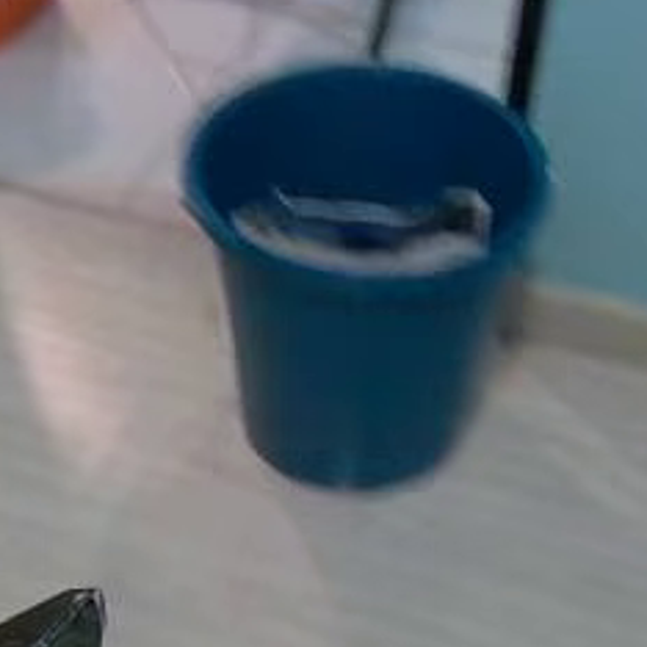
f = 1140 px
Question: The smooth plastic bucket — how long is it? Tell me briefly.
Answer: My estimate is 34.4 centimetres.

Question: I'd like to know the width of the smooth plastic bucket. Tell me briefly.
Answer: I'd put it at 23.6 centimetres.

